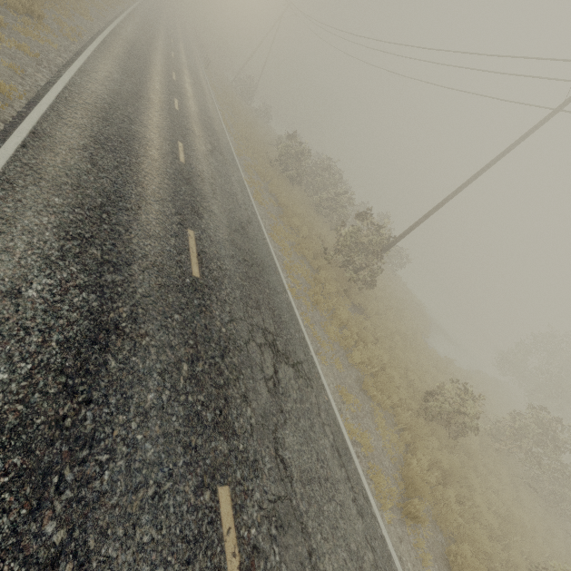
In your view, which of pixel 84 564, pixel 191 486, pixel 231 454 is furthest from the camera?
pixel 231 454

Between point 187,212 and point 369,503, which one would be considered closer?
point 369,503

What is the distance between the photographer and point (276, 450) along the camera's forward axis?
4950 mm

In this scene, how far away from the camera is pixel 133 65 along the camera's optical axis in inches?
553

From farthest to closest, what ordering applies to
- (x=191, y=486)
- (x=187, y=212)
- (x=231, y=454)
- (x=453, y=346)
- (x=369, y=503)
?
(x=453, y=346) → (x=187, y=212) → (x=369, y=503) → (x=231, y=454) → (x=191, y=486)

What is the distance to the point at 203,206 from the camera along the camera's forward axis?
9.16 m

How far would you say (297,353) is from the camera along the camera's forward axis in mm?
7486

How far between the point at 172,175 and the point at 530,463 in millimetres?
18711

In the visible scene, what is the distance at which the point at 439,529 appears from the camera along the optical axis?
715cm

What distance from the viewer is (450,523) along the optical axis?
7.02 meters

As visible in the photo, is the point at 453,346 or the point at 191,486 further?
the point at 453,346

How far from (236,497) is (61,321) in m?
3.37

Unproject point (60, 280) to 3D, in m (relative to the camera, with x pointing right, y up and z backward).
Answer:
(-3.33, 0.07, -4.32)

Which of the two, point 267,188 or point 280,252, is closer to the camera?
point 280,252

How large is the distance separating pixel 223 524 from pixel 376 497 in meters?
3.99

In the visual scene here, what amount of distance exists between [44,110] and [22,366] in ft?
22.2

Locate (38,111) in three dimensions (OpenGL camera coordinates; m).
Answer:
(-5.71, 4.03, -6.74)

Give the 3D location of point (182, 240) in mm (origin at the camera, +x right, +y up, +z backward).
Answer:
(-2523, 1107, -7097)

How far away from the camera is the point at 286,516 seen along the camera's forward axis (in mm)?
4290

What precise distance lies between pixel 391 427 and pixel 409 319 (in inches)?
493

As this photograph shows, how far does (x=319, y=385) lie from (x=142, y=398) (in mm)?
4474

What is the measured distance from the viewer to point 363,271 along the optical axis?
14589 millimetres

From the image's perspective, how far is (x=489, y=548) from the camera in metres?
7.43
